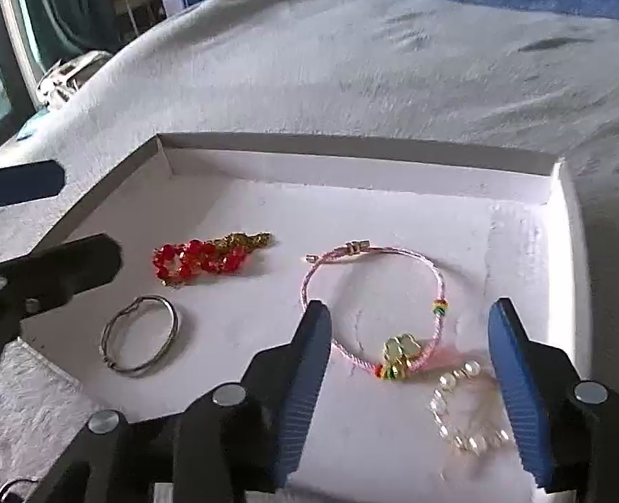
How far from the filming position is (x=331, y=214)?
26.3 cm

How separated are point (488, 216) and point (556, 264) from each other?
5.5 cm

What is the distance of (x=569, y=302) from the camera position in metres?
0.149

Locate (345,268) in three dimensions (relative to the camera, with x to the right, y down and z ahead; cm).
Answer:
(1.9, 0.9, 22.8)

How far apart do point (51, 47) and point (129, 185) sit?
1.822 m

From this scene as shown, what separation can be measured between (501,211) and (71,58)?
2017mm

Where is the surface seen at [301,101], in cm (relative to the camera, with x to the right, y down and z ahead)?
(-1.2, -14.3, 40.4)

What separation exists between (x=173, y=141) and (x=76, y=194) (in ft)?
0.400

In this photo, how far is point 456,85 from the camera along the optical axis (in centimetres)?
37.2

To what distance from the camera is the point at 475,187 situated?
23.6cm

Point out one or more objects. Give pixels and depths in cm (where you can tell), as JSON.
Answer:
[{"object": "shallow white tray", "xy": [355, 168], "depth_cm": 26.4}, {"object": "pearl bracelet", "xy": [472, 412]}, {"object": "gold charm", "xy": [400, 354], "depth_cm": 17.8}, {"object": "silver bangle", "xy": [139, 334]}]

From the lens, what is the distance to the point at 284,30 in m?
0.605

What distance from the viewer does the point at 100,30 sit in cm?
173.0

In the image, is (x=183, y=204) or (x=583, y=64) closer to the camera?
(x=183, y=204)

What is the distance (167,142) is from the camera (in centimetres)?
32.3

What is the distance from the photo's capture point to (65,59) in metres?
1.605

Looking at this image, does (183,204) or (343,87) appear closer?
(183,204)

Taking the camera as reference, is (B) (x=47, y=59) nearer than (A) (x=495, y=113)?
No
